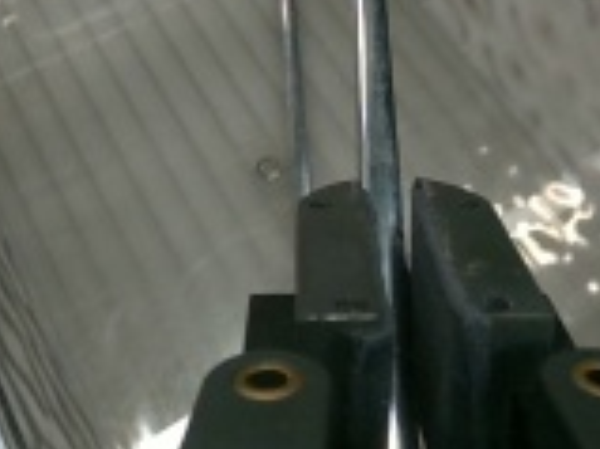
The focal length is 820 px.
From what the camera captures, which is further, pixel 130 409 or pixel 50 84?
pixel 50 84

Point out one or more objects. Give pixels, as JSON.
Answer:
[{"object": "rod", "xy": [375, 96]}]

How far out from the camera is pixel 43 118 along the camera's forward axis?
253mm

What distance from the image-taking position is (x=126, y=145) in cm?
24.8

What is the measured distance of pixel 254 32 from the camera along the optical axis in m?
0.262

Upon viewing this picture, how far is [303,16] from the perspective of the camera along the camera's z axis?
26.3cm

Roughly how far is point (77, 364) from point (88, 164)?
6.0 centimetres

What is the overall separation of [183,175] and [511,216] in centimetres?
9.6

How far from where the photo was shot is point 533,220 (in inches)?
9.14

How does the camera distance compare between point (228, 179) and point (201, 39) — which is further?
point (201, 39)

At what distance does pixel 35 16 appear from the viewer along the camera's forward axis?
26.9cm

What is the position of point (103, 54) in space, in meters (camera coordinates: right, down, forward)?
(-0.063, -0.054, 0.262)

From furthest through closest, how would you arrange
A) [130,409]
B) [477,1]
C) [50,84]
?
1. [50,84]
2. [477,1]
3. [130,409]

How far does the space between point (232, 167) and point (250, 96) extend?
25 mm

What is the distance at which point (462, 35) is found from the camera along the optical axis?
25.0 cm

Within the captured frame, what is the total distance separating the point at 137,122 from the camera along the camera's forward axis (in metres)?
0.251

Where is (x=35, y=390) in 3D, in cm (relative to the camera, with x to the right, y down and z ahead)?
(-6.8, 4.3, 21.4)

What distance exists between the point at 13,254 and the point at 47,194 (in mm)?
20
